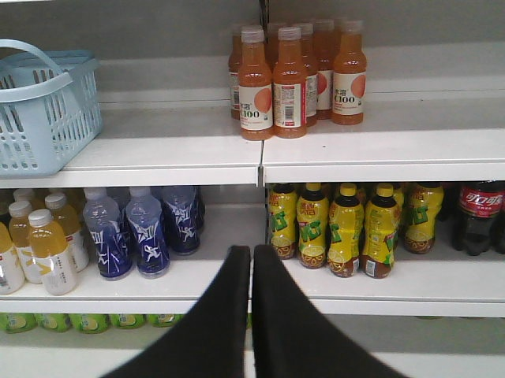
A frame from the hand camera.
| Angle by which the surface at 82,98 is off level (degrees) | 82 |
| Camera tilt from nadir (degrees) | 60 |
